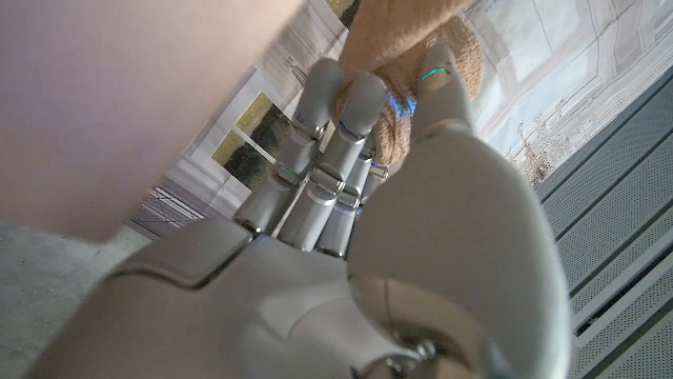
From this vantage point, how far off is the spot at pixel (561, 17)? Round it. Say it as you would aloud.
forty-five centimetres
Measure the straight-line distance from the spot at pixel (561, 17) to the spot at pixel (610, 236). Round it. Say it as you would aloud.
one hundred twelve centimetres
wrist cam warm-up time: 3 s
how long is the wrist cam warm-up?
The wrist cam warm-up is 3 s.
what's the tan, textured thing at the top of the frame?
a knitted or towel-like cloth
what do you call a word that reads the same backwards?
a palindrome
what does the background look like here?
There's a backdrop printed with what looks like a building with windows, next to grey perforated panels.
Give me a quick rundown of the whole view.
A silver-grey robot hand with jointed fingers fills the middle of the shot, reaching up to a tan textured item. Behind it are a pale printed backdrop and grey perforated panels on the right. A blurry pinkish shape blocks the upper left.
